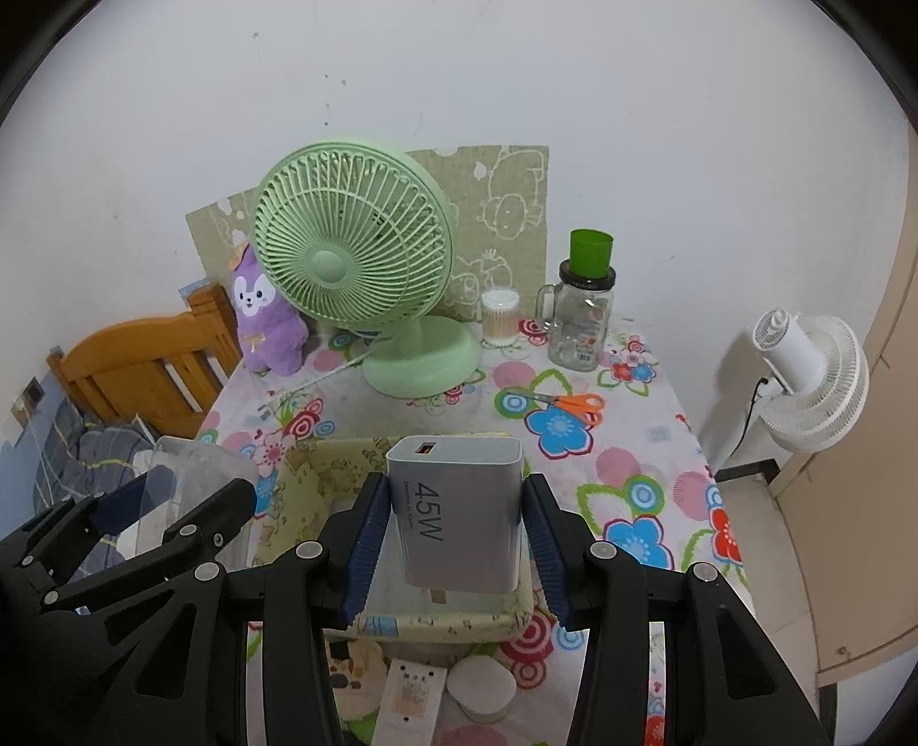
Which do you think is wider in real life, the cotton swab jar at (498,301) or the green desk fan? green desk fan
Which horizontal direction does the green desk fan take toward the green lid in this image, right or left? right
Which way along the image's horizontal axis does the cotton swab jar need to go to meet the purple plush toy? Reply with left or right. left
